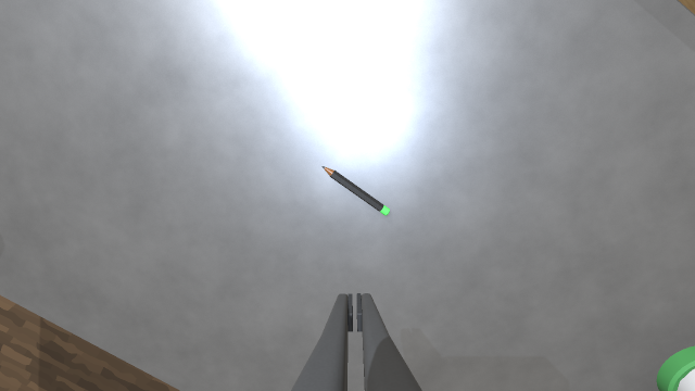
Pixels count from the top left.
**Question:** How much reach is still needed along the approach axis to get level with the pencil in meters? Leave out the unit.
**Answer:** 0.217

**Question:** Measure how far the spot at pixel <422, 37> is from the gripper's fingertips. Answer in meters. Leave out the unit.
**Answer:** 0.270

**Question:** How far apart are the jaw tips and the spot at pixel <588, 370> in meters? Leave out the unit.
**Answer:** 0.439

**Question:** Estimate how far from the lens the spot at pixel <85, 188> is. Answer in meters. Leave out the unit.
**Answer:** 0.398

